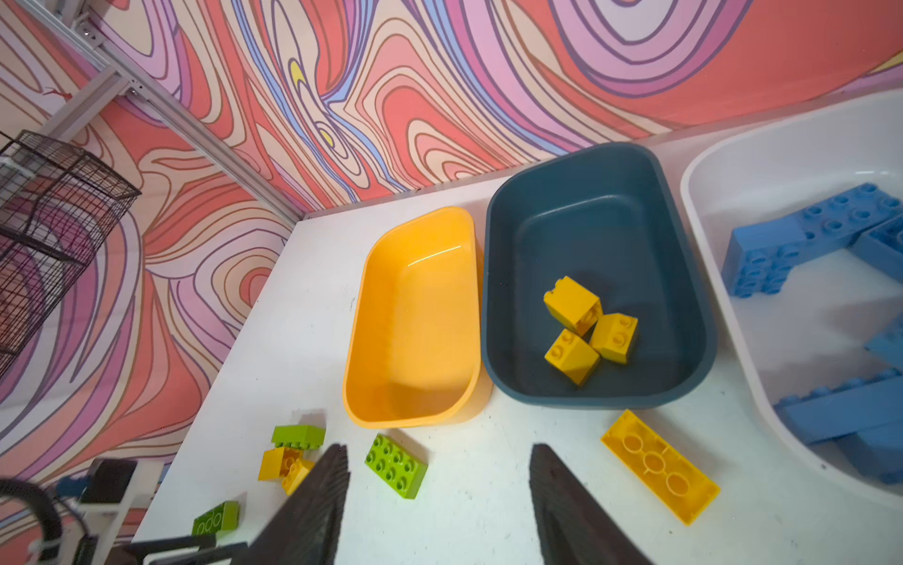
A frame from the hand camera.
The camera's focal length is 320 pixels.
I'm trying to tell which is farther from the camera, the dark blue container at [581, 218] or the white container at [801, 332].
The dark blue container.

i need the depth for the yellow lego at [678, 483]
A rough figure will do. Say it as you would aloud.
Two hundred twelve millimetres.

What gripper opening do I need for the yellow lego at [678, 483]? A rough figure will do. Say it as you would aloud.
Thirty-one millimetres.

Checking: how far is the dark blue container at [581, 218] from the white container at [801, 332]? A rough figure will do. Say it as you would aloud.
One hundred ninety-seven millimetres.

